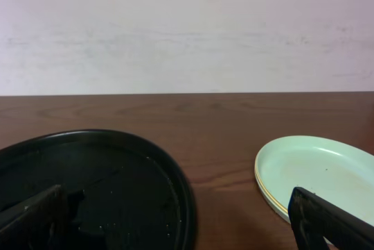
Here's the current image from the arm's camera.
Which way is the round black tray at (118, 170) from the fingertips, left or right, and how far? (Unit: cm)
=> 9.3 cm left
How far away along the pointing direction is the round black tray at (118, 170) from the gripper fingertips? (Unit: cm)
=> 22.7 cm
